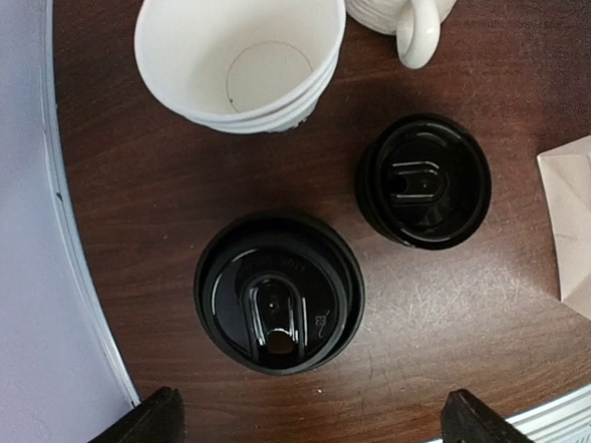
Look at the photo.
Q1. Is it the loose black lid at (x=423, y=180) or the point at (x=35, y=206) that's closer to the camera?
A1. The loose black lid at (x=423, y=180) is closest.

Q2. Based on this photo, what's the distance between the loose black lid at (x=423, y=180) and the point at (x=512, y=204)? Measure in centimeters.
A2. About 11.0 cm.

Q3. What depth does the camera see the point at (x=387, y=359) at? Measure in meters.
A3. The point at (x=387, y=359) sits about 0.283 m away.

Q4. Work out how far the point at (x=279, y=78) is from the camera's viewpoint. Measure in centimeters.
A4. Its depth is about 22.2 cm.

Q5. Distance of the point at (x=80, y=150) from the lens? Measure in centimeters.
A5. Around 28.1 cm.

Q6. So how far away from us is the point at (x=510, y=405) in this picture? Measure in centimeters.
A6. Somewhere near 28.1 cm.

